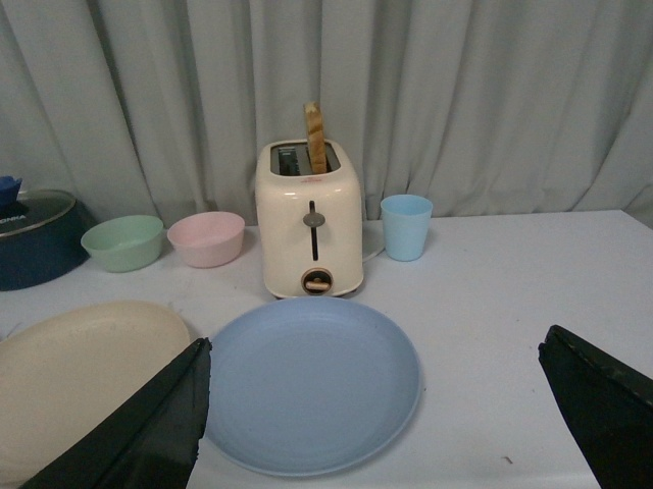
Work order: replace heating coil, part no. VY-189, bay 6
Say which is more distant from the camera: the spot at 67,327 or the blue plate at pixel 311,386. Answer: The spot at 67,327.
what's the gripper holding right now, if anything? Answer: The gripper isn't holding anything; its jaws are apart.
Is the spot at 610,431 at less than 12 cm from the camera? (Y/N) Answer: Y.
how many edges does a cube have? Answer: 12 edges
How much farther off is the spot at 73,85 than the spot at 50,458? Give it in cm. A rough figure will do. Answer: 22 cm.
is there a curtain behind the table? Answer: Yes, a grey curtain hangs behind it.
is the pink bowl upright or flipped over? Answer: The pink bowl is upright.
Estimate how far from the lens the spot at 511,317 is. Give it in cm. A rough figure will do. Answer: 50 cm.
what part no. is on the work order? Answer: VY-189
